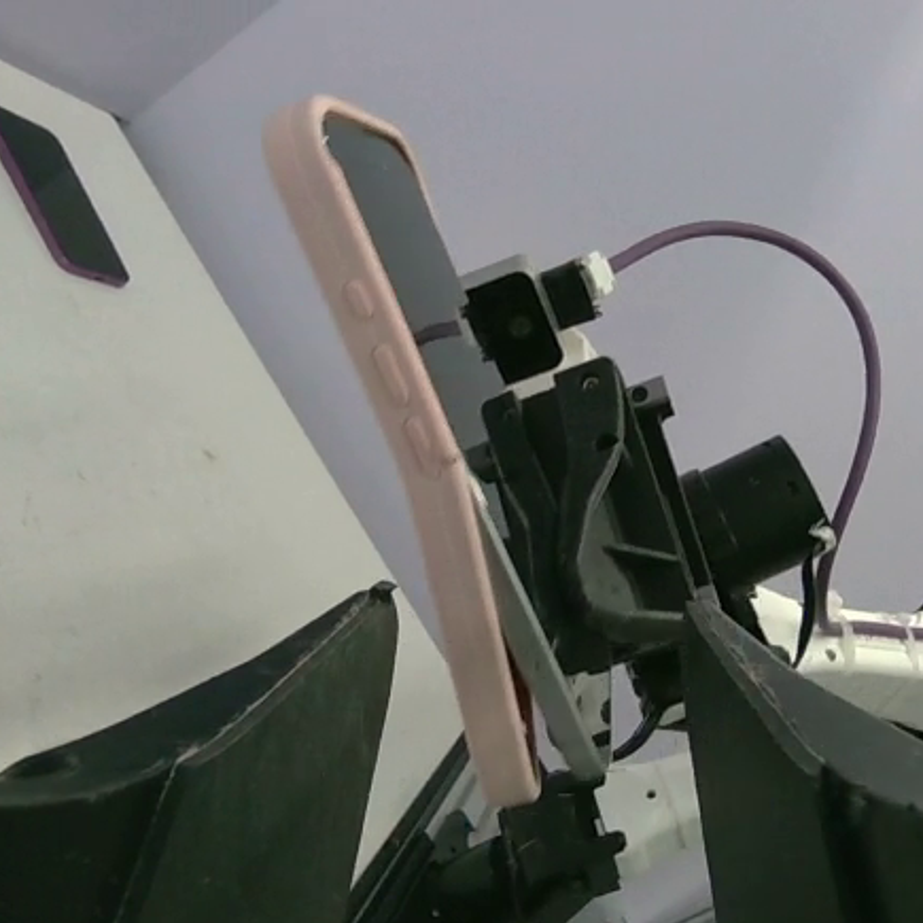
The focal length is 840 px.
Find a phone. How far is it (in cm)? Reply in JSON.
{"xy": [30, 153], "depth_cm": 63.7}
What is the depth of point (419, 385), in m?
0.15
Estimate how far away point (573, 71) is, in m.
0.80
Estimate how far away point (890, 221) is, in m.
0.81
